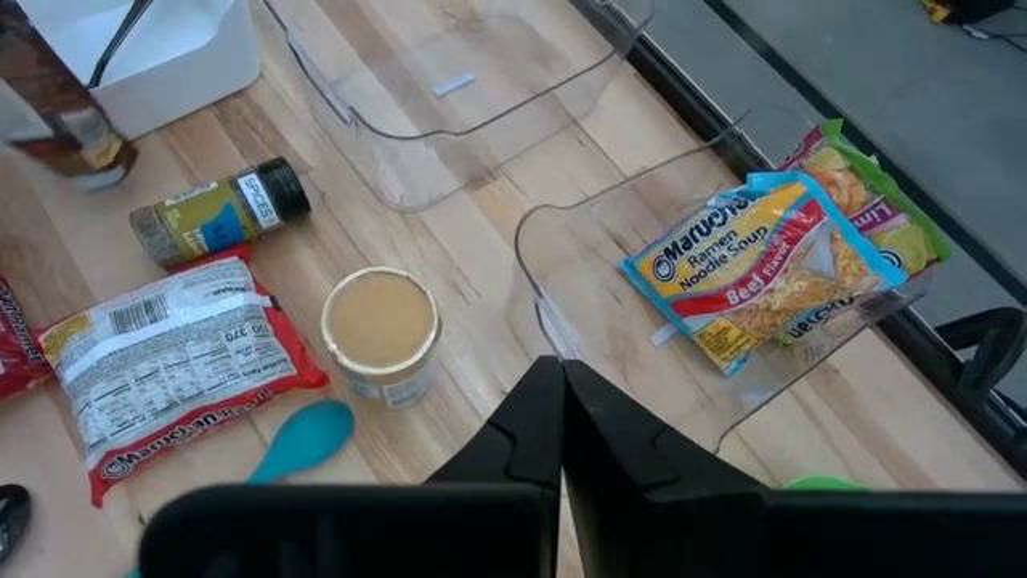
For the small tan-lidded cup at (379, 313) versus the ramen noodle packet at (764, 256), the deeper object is the ramen noodle packet.
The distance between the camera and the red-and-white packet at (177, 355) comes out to 303 millimeters.
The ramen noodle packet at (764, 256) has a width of 132 millimeters.
